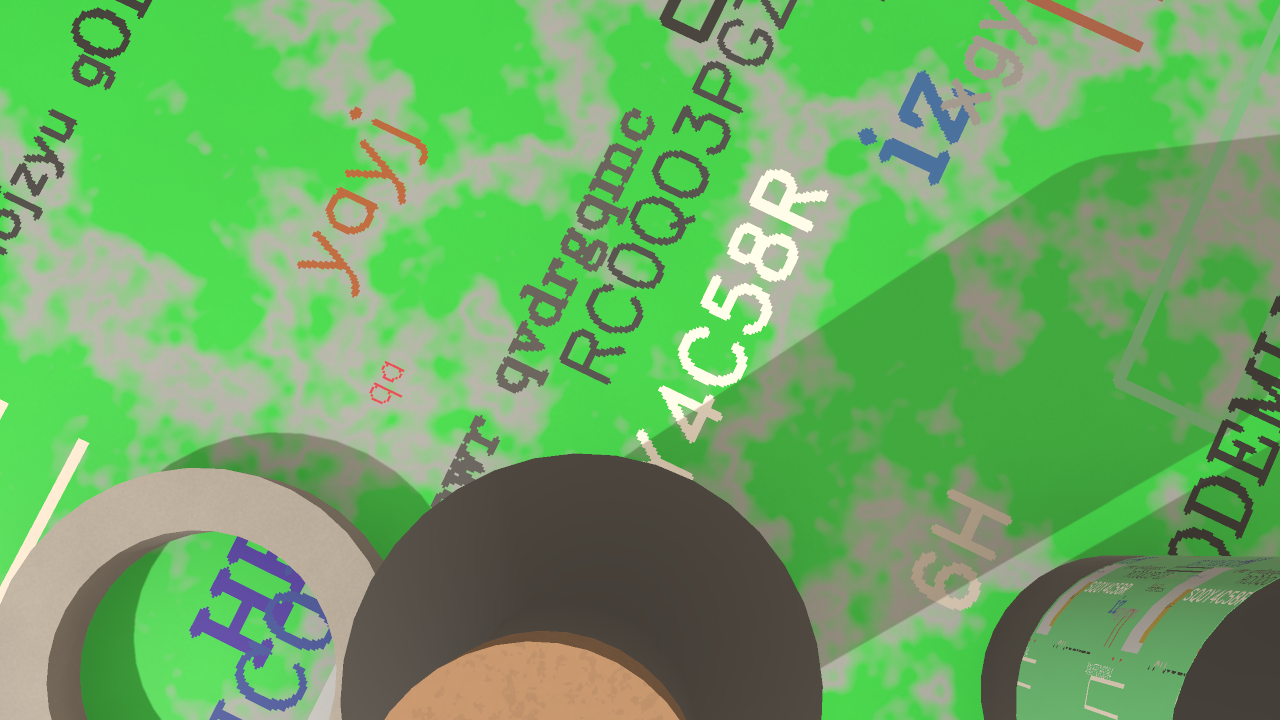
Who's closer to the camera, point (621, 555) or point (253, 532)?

Point (621, 555), by the look of it.

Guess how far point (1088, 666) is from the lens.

33.0cm from the camera.

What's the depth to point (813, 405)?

I'd estimate 43.2cm.

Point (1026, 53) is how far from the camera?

The camera is 44.4cm from point (1026, 53).

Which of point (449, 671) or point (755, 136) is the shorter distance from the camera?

That's point (449, 671).

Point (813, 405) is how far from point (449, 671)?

Best guess: 31.2cm.

